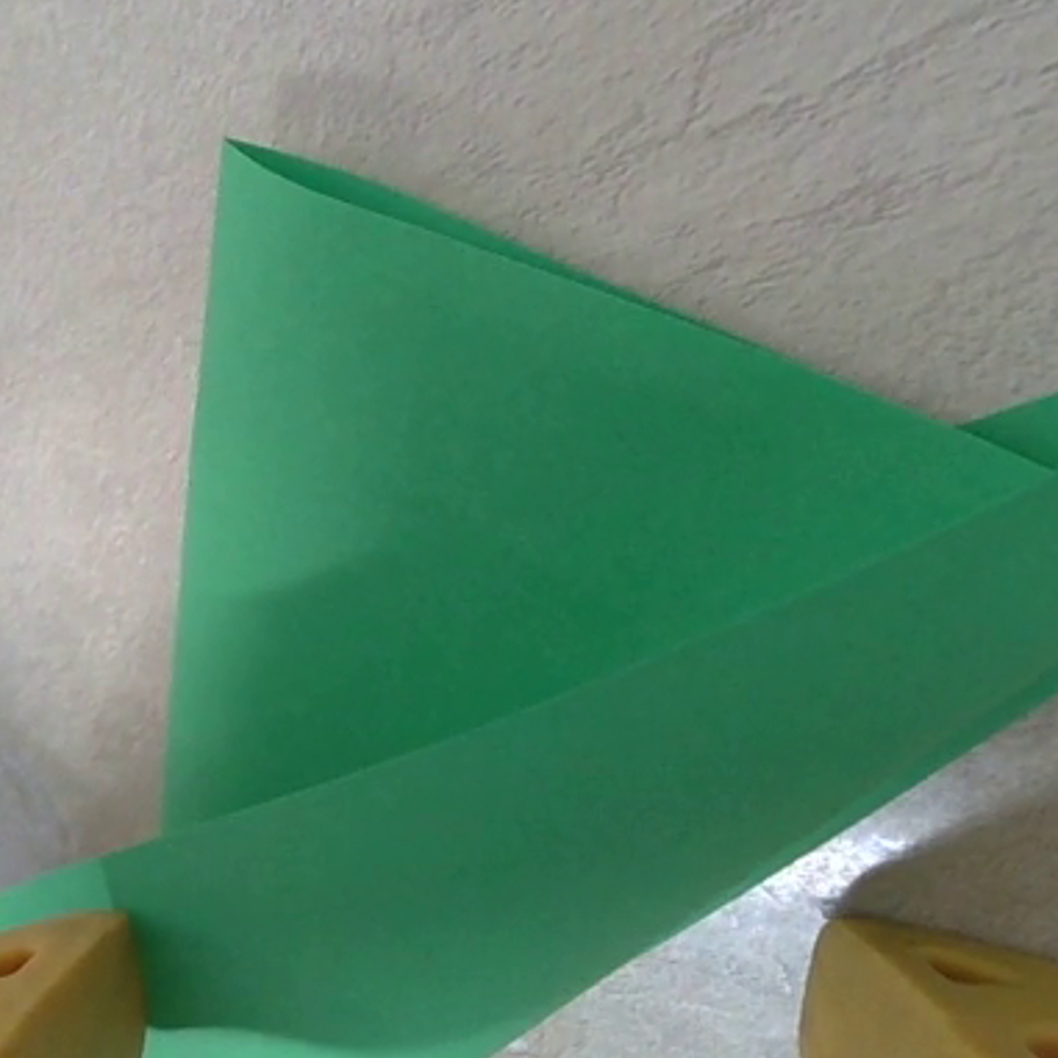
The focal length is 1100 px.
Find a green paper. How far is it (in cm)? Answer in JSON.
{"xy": [584, 603], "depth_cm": 9.0}
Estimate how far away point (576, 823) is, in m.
0.08
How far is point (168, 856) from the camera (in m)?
0.09
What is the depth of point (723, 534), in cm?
8.1
